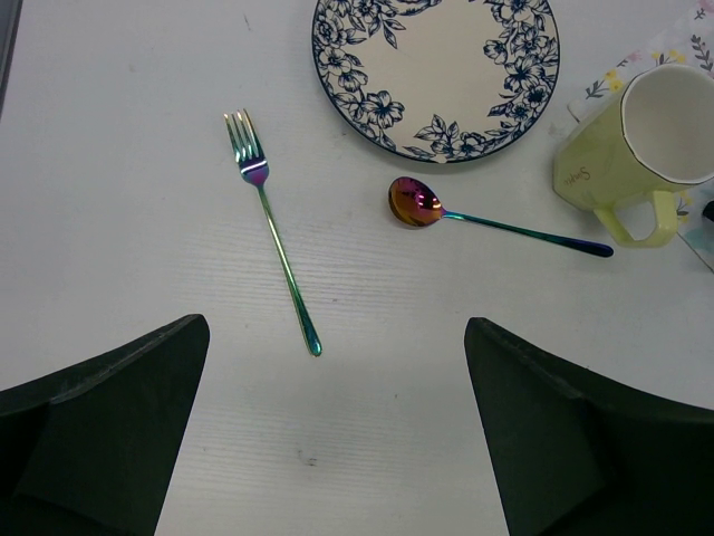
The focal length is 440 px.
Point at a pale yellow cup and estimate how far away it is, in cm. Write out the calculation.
Pixel: (645, 150)
Edges: (602, 109), (693, 184)
Size in pixels = √((693 − 602)² + (184 − 109)²) = 118 px
True size ≈ 7.5 cm
Distance from the camera = focal length × true size / size in pixels = 440 × 7.5 / 118 = 28.0 cm
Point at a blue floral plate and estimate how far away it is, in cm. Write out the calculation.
Pixel: (442, 83)
Edges: (321, 81), (556, 81)
Size in pixels = 556 − 321 = 235 px
True size ≈ 20.2 cm
Distance from the camera = focal length × true size / size in pixels = 440 × 20.2 / 235 = 37.8 cm
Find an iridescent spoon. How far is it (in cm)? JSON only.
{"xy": [415, 206], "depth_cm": 35.3}
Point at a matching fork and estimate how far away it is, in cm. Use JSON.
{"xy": [251, 161], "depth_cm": 36.7}
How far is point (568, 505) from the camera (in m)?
0.08
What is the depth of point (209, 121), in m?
0.37
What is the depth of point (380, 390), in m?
0.35
